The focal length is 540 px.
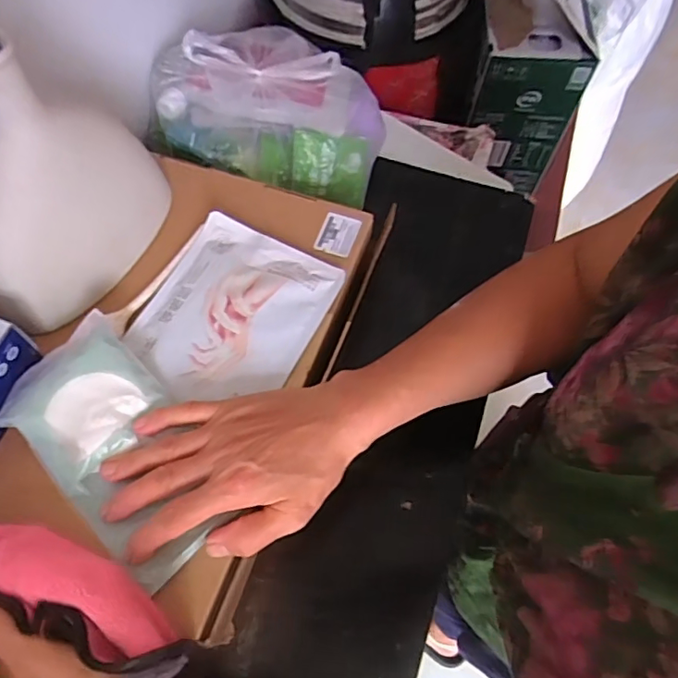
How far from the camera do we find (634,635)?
0.791 ft

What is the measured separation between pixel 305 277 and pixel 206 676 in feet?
1.013

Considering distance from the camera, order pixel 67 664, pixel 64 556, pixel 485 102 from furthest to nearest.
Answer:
pixel 485 102 > pixel 64 556 > pixel 67 664

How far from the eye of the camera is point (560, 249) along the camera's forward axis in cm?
39.3

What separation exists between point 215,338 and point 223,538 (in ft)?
0.493

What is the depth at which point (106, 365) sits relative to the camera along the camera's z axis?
363 millimetres

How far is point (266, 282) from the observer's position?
0.430 m

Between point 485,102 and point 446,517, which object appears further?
point 485,102

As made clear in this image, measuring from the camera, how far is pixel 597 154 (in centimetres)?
161.8

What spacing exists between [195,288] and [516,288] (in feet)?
0.784

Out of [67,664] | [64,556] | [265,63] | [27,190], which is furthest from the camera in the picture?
[265,63]

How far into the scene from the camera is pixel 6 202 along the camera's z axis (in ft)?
1.100

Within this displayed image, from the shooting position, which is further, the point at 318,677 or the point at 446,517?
the point at 446,517

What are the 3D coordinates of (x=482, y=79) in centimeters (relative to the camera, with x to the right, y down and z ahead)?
(17.3, -31.3, 70.5)

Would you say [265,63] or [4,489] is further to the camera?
[265,63]

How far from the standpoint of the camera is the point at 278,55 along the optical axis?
0.560 m

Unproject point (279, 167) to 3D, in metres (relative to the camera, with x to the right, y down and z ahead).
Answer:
(-0.059, -0.164, 0.543)

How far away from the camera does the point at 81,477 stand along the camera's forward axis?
0.352 metres

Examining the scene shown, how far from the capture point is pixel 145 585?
0.318 m

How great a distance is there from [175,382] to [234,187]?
0.633 ft

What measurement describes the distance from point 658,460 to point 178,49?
51.9cm

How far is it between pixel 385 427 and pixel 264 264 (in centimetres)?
17.2

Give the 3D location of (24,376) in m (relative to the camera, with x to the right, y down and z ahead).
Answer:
(-0.218, 0.027, 0.361)
